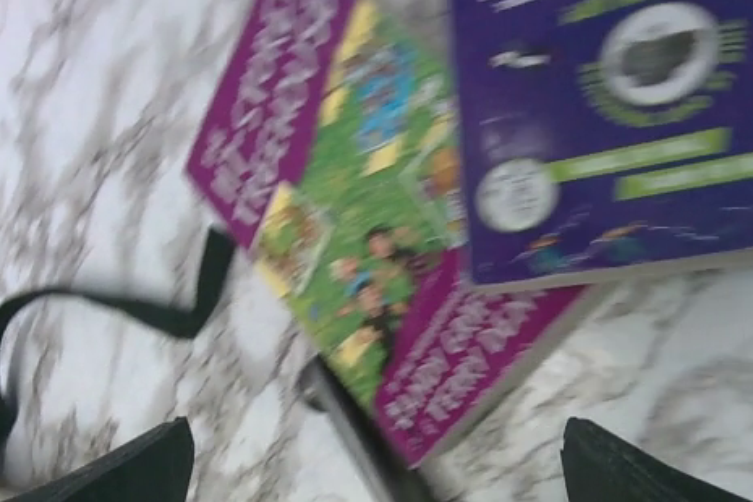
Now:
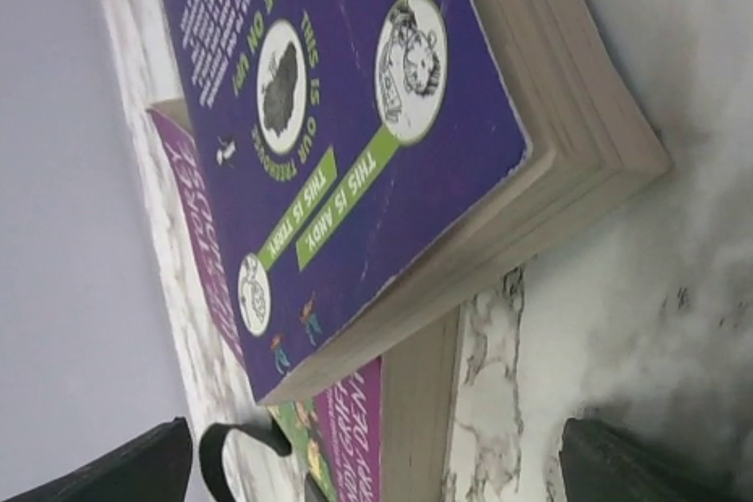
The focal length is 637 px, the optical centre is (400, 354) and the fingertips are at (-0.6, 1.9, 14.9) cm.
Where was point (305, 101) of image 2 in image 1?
[702, 80]
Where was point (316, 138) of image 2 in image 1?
[706, 113]
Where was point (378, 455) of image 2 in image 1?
[516, 357]
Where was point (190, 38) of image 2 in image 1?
out of view
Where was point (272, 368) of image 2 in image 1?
[521, 263]
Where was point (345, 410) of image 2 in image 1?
[483, 312]
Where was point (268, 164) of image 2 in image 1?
[601, 101]
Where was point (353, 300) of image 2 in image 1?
[704, 244]
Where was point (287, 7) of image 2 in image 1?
[715, 1]
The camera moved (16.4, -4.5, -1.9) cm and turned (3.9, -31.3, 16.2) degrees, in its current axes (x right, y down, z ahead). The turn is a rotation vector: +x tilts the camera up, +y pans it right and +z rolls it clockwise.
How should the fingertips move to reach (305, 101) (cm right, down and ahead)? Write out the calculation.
Match in image 1: (702, 80)
Lens distortion: small
With the camera's turn undone = (702, 80) rotated by (-3.9, 31.3, -16.2) degrees = (1158, -173)
Disparity in x = 1158 - 305 = 853 px
Pixels from centre = 1158 - 400 = 758 px
Depth = (focal length * move right - pixels from centre * move ahead) / disparity = (637 * 16.4 - 758 * (-1.9)) / 853 = (10446.8 - (-1440.2)) / 853 = 11887 / 853 = 13.9 cm
Right of the camera = (x - centre x) * depth / focal length = (305 - 400) * 13.9 / 637 = -2.1 cm
Down from the camera = (y - centre y) * depth / focal length = (101 - 354) * 13.9 / 637 = -5.5 cm
From the fingertips = (right, down, depth) - fingertips = (-2.1, -5.5, 13.9) - (-0.6, 1.9, 14.9) = (-1.5, -7.4, -1.0) cm
Would the fingertips close on that exact spot? no
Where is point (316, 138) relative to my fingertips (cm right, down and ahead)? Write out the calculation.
Match in image 1: (706, 113)
Lens distortion: small
With the camera's turn undone = (706, 113) rotated by (-3.9, 31.3, -16.2) degrees = (1187, -135)
Disparity in x = 1187 - 316 = 871 px
Pixels from centre = 1187 - 400 = 787 px
Depth = (focal length * move right - pixels from centre * move ahead) / disparity = (637 * 16.4 - 787 * (-1.9)) / 871 = (10446.8 - (-1495.3)) / 871 = 11942.1 / 871 = 13.7 cm
Right of the camera = (x - centre x) * depth / focal length = (316 - 400) * 13.7 / 637 = -1.8 cm
Down from the camera = (y - centre y) * depth / focal length = (138 - 354) * 13.7 / 637 = -4.6 cm
From the fingertips = (right, down, depth) - fingertips = (-1.8, -4.6, 13.7) - (-0.6, 1.9, 14.9) = (-1.2, -6.5, -1.2) cm
Would the fingertips close on that exact spot? no
